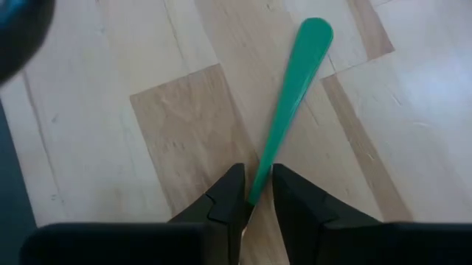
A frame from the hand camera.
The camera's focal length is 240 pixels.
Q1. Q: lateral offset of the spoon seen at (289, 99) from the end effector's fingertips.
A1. 1.3 centimeters to the right

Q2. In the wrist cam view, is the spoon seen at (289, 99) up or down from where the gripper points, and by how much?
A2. 3.4 centimeters up

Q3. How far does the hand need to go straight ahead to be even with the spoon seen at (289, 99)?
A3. 0.8 centimeters

